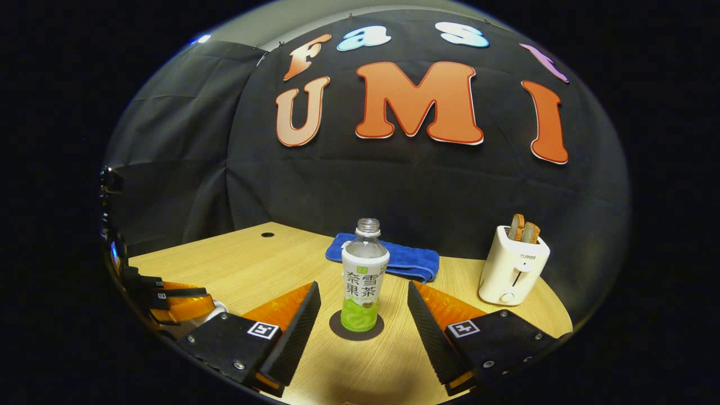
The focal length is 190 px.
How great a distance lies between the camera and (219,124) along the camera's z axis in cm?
65.5

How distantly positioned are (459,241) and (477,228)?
2.94 inches

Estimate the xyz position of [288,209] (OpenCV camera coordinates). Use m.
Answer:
(-0.304, 0.010, 0.714)

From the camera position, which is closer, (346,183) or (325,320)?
(325,320)

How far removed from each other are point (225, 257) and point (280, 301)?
47.9cm

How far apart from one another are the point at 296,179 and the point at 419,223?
0.48 metres

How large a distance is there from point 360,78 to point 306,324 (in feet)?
2.39

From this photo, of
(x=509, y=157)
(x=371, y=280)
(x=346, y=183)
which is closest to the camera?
(x=371, y=280)

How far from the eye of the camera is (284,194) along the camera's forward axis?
2.302 feet

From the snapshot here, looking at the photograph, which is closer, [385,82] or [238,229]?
[385,82]

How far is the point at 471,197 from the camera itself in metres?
0.46

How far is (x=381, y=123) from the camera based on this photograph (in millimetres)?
520

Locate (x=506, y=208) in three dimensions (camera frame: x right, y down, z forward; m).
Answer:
(0.426, 0.003, 0.409)

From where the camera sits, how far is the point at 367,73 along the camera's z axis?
18.71 inches

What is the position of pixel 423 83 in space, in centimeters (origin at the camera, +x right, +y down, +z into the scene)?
(19.6, -44.1, 42.0)

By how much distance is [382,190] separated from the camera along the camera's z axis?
57.4 cm

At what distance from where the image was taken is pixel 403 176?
1.768ft

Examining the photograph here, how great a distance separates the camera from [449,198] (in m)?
0.49

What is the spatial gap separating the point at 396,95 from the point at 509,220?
0.56 m

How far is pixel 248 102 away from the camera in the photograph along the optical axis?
26.27 inches

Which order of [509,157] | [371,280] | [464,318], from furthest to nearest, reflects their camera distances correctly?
[509,157] → [371,280] → [464,318]

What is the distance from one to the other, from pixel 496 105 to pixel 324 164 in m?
0.63

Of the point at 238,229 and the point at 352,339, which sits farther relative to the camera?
the point at 238,229
